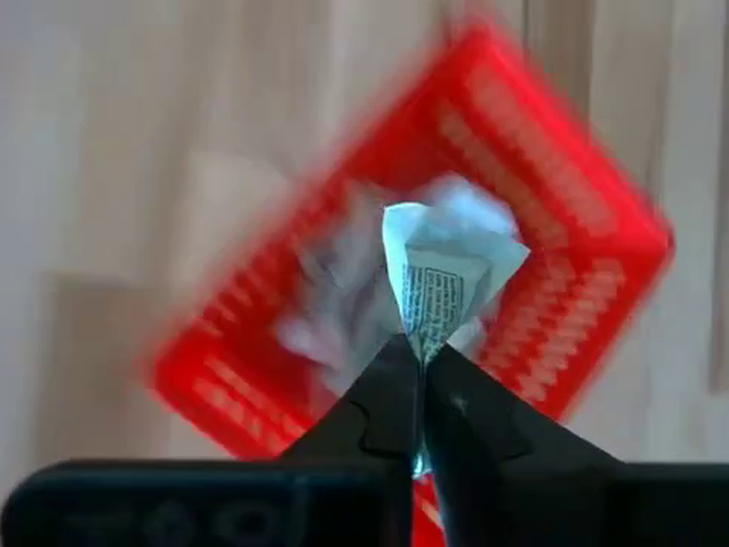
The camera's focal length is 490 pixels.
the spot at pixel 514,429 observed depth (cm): 6.6
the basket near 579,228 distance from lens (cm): 19.8
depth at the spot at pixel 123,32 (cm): 17.9
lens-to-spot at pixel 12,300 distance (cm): 16.6
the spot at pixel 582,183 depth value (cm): 18.2
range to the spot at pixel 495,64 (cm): 16.4
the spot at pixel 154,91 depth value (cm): 18.1
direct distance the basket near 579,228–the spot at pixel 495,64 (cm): 7.6
